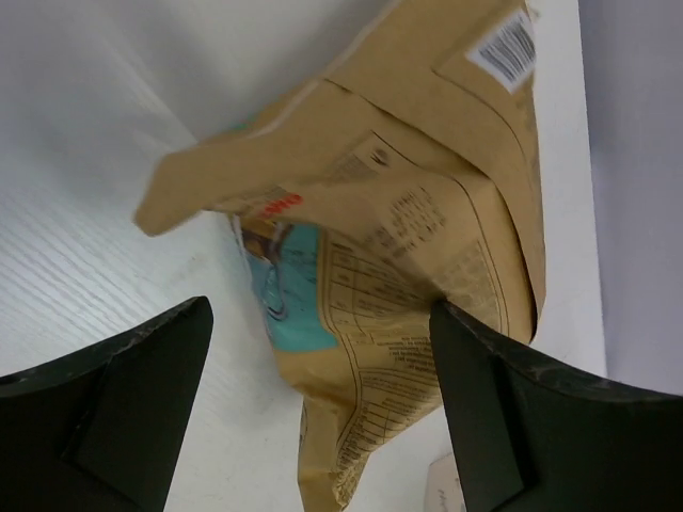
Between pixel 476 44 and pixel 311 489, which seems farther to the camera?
pixel 311 489

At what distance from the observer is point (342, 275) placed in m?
0.155

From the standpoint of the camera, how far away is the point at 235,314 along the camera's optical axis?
0.767 ft

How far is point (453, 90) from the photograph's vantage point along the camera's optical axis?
0.150m

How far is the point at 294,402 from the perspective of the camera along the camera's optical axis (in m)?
0.288

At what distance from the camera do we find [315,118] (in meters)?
0.151

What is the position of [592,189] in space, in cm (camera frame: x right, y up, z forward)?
(23.7, 6.5, 37.9)

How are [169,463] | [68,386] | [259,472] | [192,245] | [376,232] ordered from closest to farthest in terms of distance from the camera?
[68,386] → [169,463] → [376,232] → [192,245] → [259,472]

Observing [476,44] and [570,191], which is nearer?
[476,44]

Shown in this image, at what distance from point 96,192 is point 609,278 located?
48.3 centimetres

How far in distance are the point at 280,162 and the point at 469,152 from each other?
0.065 metres

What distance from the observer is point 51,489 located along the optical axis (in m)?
0.071

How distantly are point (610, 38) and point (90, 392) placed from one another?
34.9cm

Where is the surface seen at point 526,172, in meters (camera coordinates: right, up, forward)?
(0.071, 0.032, 0.152)

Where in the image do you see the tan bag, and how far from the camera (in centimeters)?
[406, 213], 13.4 centimeters

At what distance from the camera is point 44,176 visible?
0.163 m

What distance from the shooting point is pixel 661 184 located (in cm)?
32.0

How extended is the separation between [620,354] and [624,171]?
0.962 feet
